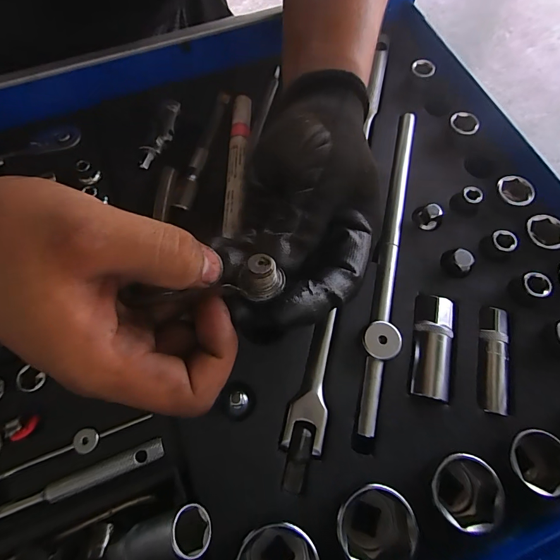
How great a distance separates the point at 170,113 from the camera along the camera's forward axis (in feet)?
0.959

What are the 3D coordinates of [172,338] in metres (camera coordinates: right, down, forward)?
(-0.051, 0.028, 0.169)

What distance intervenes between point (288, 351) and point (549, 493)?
15.1 centimetres

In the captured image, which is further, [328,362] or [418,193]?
[418,193]

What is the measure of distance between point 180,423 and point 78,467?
58mm

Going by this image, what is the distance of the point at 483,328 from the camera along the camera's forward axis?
0.743 feet

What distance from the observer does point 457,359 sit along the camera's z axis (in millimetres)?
219

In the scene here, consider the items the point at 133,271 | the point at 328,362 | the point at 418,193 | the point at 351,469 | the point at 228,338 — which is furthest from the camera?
the point at 418,193

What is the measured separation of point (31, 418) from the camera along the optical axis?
0.208 m

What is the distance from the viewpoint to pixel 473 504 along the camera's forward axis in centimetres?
19.3

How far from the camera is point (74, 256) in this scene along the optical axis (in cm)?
12.3

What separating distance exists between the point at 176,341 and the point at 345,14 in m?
0.231

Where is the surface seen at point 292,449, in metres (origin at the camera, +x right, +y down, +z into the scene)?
(0.007, 0.096, 0.201)

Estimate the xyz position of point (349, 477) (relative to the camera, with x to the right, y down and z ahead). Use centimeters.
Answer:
(3.8, 10.8, 19.6)

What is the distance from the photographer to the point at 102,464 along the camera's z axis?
0.651 ft

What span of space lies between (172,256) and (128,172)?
17.3 centimetres

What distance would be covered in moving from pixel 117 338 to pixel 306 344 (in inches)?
4.67

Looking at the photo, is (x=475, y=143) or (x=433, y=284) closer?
(x=433, y=284)

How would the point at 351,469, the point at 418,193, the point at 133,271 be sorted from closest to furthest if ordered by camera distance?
the point at 133,271
the point at 351,469
the point at 418,193

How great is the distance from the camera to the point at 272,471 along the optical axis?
0.197m

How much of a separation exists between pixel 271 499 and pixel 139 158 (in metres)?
0.251

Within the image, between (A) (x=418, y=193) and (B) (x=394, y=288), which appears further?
(A) (x=418, y=193)

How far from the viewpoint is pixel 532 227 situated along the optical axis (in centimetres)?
23.6
